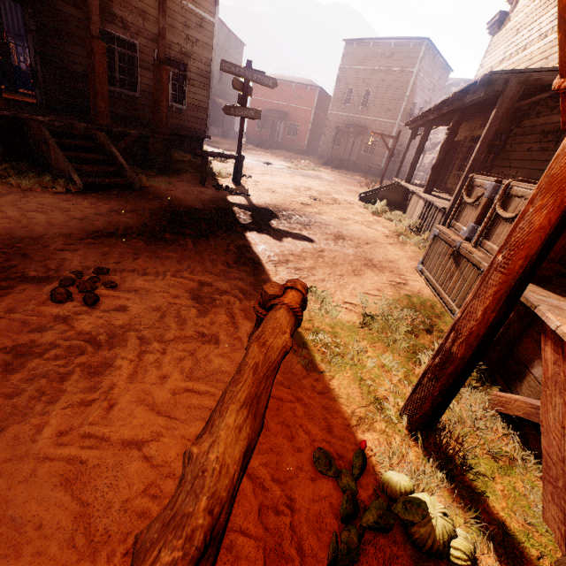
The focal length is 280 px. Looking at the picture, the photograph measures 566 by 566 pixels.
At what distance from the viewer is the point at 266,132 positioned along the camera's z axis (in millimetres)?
33969

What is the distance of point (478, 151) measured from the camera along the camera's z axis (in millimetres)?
6293

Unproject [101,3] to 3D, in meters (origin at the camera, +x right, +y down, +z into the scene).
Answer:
(-5.16, -7.95, 8.04)

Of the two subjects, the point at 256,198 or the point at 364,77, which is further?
the point at 364,77

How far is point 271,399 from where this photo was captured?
2047mm

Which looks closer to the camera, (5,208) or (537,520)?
(537,520)

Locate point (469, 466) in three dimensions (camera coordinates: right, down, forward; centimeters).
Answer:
(122, 121, 186)

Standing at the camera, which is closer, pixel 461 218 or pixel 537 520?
pixel 537 520

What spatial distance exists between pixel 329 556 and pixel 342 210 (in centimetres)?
912

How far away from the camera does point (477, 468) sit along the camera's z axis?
190 cm

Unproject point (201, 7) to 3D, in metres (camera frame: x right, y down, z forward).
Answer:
(-2.99, -10.07, 10.34)

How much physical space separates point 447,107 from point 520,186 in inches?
295

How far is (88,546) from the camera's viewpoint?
1.21 metres

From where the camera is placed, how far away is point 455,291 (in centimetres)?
398

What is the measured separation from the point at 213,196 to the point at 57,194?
10.4ft

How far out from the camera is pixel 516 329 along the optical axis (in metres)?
2.53

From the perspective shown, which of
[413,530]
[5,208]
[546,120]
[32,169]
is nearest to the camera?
[413,530]

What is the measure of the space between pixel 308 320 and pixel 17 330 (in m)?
2.46

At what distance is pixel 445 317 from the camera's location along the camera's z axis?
382cm

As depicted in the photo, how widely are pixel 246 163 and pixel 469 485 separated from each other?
16.2 m

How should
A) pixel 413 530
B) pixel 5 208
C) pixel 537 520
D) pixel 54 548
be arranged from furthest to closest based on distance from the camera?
pixel 5 208 > pixel 537 520 > pixel 413 530 > pixel 54 548

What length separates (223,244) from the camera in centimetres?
449

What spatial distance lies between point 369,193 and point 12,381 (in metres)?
13.3
